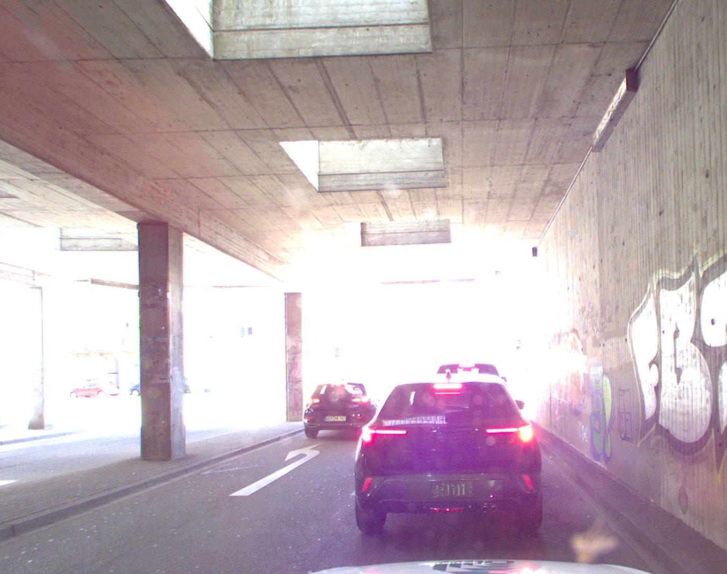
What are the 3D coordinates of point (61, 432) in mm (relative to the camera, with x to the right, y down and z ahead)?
(-8933, 4545, 17015)

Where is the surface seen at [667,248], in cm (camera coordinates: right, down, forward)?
(303, -41, 457)

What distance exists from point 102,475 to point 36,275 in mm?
12348

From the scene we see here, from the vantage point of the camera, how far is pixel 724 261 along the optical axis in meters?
3.42

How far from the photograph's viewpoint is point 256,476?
7815mm

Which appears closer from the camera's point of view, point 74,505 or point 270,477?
point 74,505

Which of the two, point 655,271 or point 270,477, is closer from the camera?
point 655,271

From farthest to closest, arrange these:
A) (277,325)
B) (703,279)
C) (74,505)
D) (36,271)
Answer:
(277,325) > (36,271) > (74,505) > (703,279)

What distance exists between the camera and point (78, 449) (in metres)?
12.3

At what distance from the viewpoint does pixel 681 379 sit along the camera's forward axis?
13.4 ft

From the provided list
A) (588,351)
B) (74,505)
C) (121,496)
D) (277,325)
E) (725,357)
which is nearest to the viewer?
(725,357)

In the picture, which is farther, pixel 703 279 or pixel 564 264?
pixel 564 264

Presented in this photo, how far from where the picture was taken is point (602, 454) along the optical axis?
21.5 feet

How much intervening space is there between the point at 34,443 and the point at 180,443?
7.69 m

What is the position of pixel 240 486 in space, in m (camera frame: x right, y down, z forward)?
(-1.64, 2.76, 7.10)

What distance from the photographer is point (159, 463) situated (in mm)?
8708

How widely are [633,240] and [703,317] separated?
2.04 m

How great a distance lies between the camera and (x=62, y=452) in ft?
38.9

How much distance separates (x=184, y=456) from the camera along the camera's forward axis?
9374 mm

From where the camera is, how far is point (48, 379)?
18.0 m

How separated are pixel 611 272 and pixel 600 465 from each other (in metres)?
2.85

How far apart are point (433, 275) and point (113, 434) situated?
1074cm

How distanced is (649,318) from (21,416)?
23208 mm
